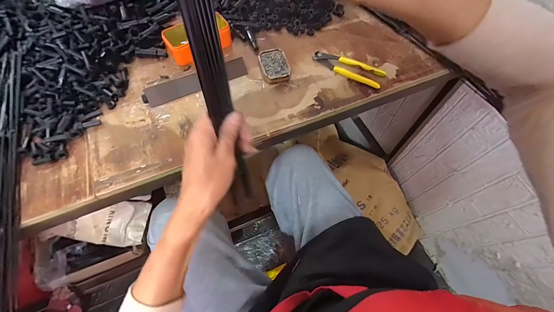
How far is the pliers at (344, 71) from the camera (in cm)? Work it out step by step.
Edges: (313, 58), (380, 84)
True size parallel to the image plane ≈ 16.2 cm
Apparent size = sqrt((380 - 313)^2 + (84 - 58)^2) = 72 px
Focal length ≈ 260 px
Depth = focal length * true size / apparent size = 260 * 16.2 / 72 = 58.5 cm
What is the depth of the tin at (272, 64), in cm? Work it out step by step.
Edges: (269, 49), (279, 82)
True size parallel to the image plane ≈ 7.8 cm
Apparent size = sqrt((279 - 269)^2 + (82 - 49)^2) = 34 px
Depth = focal length * true size / apparent size = 260 * 7.8 / 34 = 59.6 cm
